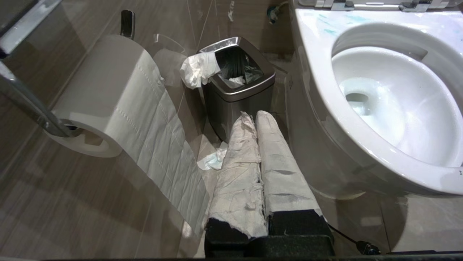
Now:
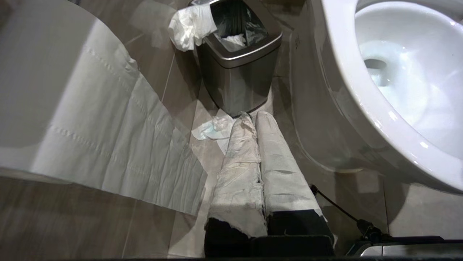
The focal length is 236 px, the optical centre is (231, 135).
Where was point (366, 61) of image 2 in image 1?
[349, 94]
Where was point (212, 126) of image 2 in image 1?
[215, 157]
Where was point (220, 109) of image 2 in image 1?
[223, 142]
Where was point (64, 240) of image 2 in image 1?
[91, 230]
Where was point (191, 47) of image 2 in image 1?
[199, 85]
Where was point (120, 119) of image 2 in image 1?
[151, 117]
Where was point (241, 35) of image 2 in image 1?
[241, 77]
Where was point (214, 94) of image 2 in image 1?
[217, 129]
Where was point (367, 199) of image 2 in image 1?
[367, 226]
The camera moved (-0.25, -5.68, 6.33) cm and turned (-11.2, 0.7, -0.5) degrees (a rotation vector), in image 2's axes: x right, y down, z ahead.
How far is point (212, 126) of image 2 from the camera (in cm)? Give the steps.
Same point in image 1: (215, 157)
Lens distortion: small
With the camera's turn undone = (215, 157) rotated by (11.2, -0.7, 0.5) degrees = (212, 111)
Disparity in y = 111 − 126 = -15 px
Pixels from centre = 111 − 135 = -24 px
Depth = (focal length × move down − pixels from centre × move ahead) ÷ disparity = (236 × (-5.68) − (-24) × 6.33) ÷ (-15) = (-1340.48 − (-151.92)) ÷ (-15) = -1188.56 ÷ (-15) = 79.2 cm
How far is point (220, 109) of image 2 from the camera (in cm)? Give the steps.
Same point in image 1: (223, 142)
Lens distortion: small
With the camera's turn undone = (223, 142) rotated by (11.2, -0.7, 0.5) degrees = (220, 95)
Disparity in y = 95 − 109 = -14 px
Pixels from centre = 95 − 135 = -40 px
Depth = (focal length × move down − pixels from centre × move ahead) ÷ disparity = (236 × (-5.68) − (-40) × 6.33) ÷ (-14) = (-1340.48 − (-253.2)) ÷ (-14) = -1087.28 ÷ (-14) = 77.7 cm
